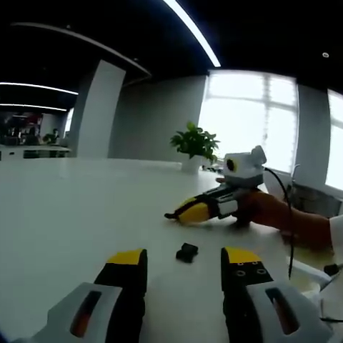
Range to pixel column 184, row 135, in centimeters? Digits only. 111
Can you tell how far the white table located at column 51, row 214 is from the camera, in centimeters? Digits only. 18
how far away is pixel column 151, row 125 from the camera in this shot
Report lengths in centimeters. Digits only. 297
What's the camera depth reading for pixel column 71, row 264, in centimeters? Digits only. 10
